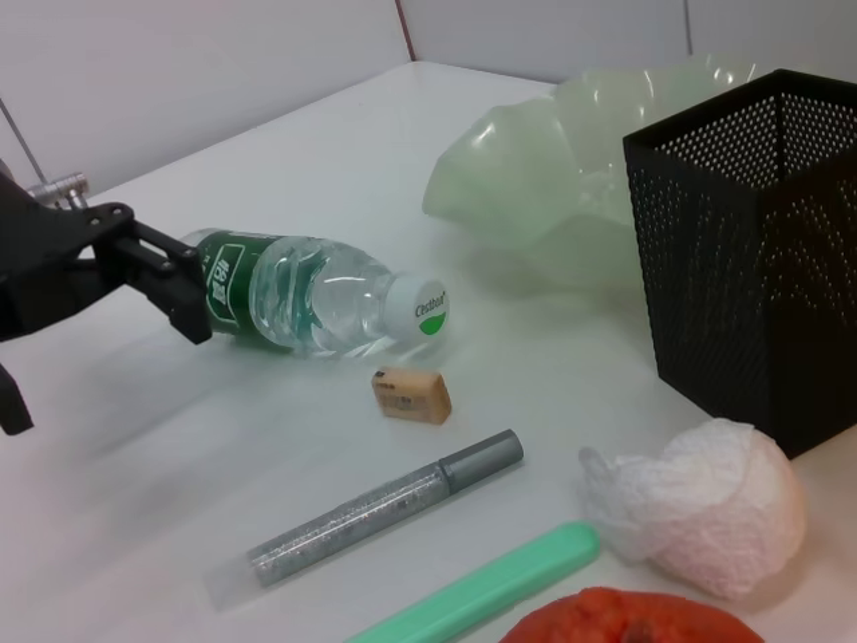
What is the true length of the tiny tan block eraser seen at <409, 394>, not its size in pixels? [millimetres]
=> 35 millimetres
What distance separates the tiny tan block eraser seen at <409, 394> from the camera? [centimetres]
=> 35.4 centimetres
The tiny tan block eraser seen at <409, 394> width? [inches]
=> 0.9 inches
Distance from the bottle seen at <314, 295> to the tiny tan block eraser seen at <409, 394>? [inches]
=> 3.2 inches
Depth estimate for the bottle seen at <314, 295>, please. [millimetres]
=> 402 millimetres
